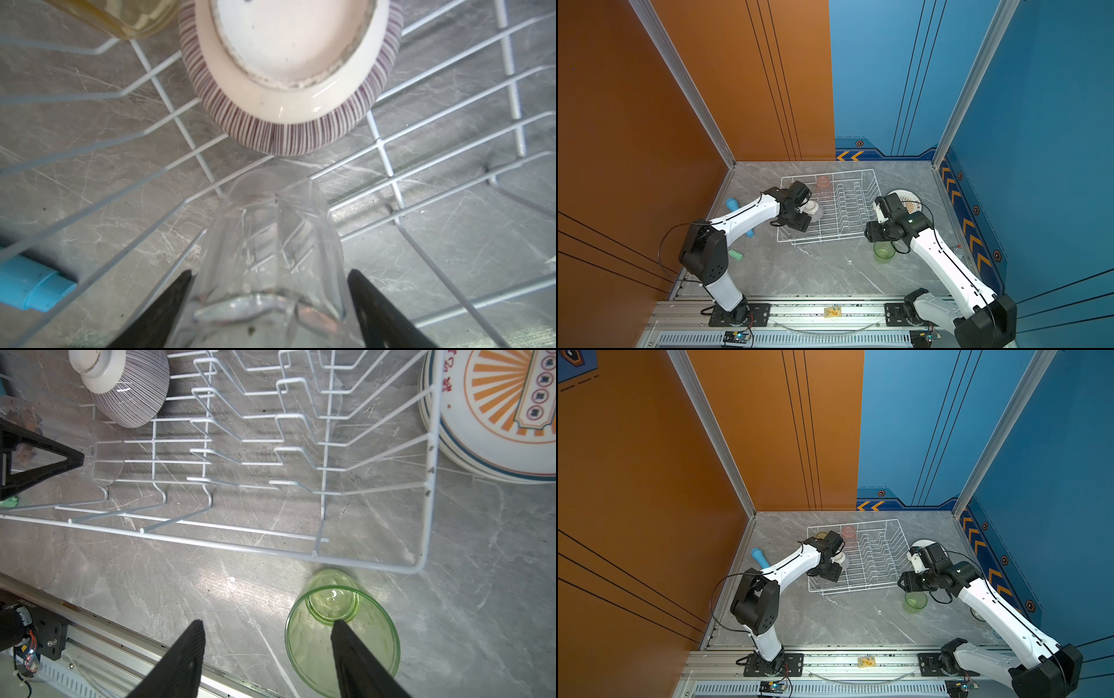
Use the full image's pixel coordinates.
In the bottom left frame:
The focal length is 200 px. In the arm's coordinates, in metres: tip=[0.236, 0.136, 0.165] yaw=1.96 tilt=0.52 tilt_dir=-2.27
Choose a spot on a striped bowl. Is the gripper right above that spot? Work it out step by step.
Striped bowl: at (126, 389)
Spot straight below the gripper: (300, 560)
Error right in the image ≈ -0.193 m
Error up in the image ≈ 0.187 m
Image right, in the arm's axes = (cos(yaw), sin(yaw)) = (cos(1.96), sin(1.96)) = (-0.379, 0.925)
Image up, in the arm's axes = (-sin(yaw), cos(yaw)) = (-0.925, -0.379)
Move = error right · image right + error up · image up = -0.193 · (-0.379, 0.925) + 0.187 · (-0.925, -0.379) = (-0.100, -0.249) m
Target = tip + move = (0.236, 0.136) + (-0.100, -0.249) = (0.136, -0.113) m
Length of the move = √((-0.100)² + (-0.249)²) = 0.268 m
Lined up (within 0.02 m)? 0.268 ≥ 0.02, so no
